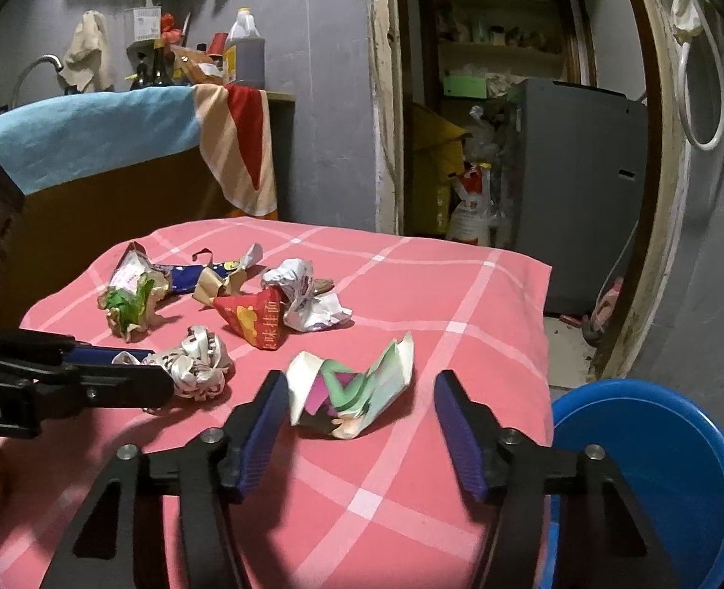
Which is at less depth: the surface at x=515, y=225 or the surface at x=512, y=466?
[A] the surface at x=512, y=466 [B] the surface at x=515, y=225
[A]
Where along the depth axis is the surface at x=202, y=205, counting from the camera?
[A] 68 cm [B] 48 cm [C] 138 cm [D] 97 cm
[B]
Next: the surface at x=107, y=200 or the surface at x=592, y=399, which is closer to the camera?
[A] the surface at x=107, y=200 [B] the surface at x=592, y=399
[B]
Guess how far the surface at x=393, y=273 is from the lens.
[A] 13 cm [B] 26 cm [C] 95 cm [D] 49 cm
[B]
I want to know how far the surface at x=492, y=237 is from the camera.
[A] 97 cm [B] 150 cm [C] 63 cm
[B]
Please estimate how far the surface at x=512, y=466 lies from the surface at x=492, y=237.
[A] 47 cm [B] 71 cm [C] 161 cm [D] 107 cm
[C]
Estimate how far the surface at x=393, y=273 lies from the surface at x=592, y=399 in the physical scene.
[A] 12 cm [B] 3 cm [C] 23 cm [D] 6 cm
[C]
